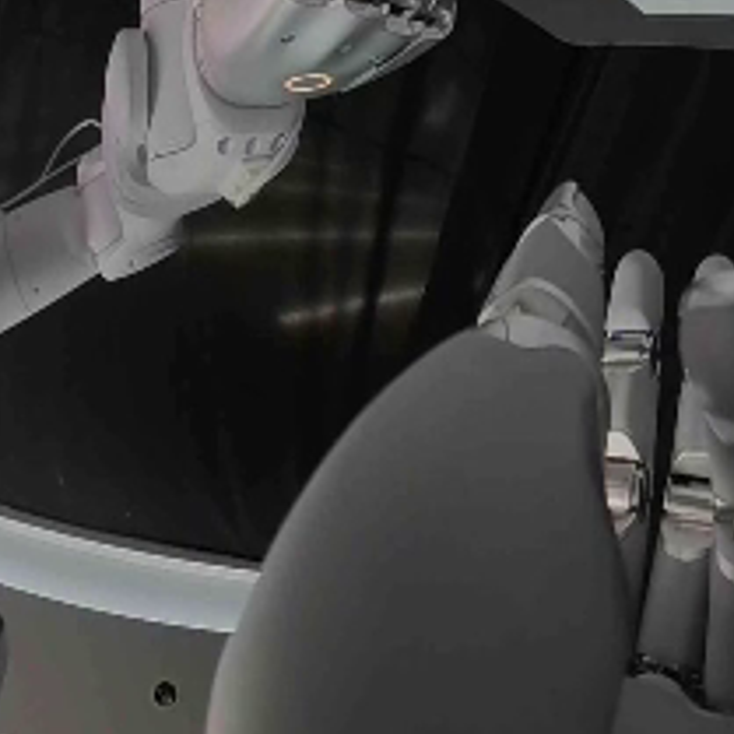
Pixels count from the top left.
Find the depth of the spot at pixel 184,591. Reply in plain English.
Depth: 1349 mm.
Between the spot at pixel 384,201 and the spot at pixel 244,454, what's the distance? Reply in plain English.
roughly 658 mm
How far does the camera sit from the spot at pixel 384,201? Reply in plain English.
Depth: 968 mm.
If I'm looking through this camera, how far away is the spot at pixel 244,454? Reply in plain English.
1276 mm or so.
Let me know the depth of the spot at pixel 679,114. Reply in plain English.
Approximately 540 mm.
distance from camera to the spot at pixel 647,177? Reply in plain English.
Roughly 610 mm.
